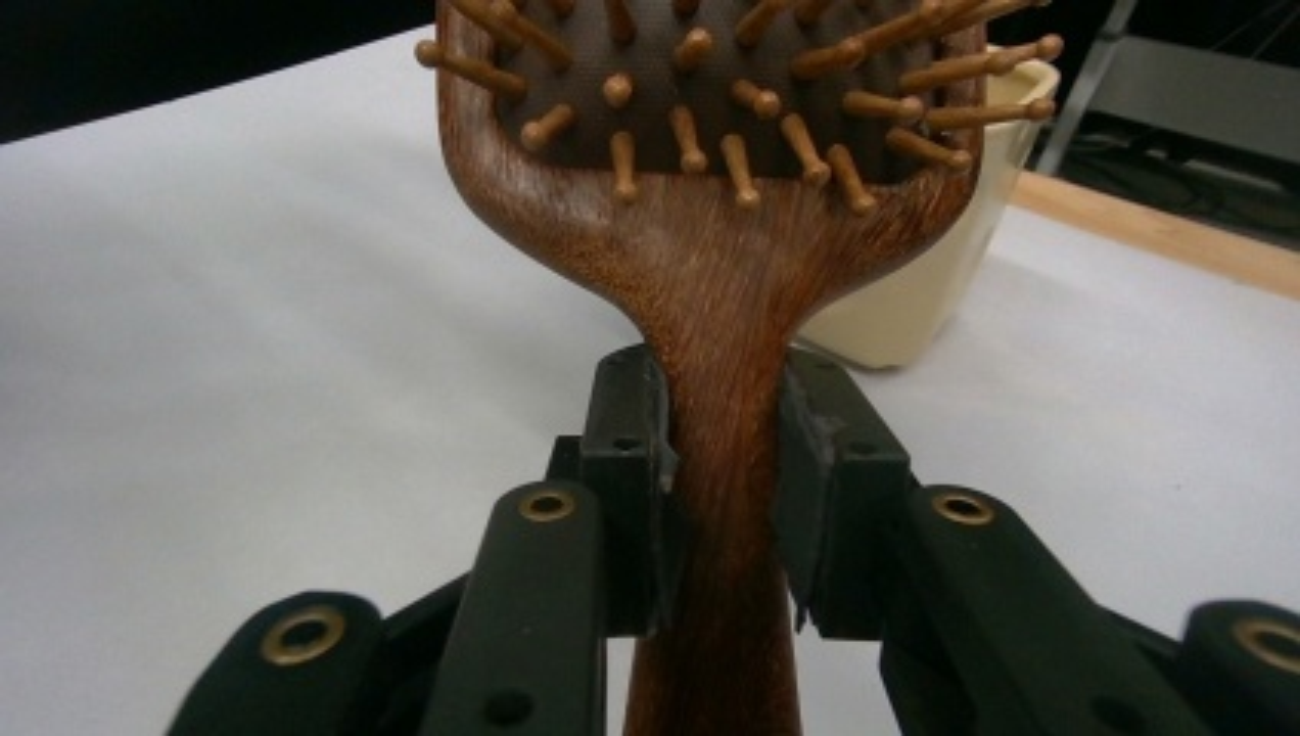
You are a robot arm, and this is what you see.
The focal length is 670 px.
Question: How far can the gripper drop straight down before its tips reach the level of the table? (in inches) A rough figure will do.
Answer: The tips are 4 inches up.

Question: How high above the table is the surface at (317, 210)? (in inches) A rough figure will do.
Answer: It's 0 inches up.

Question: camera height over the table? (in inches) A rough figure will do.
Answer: The camera is at 8 inches.

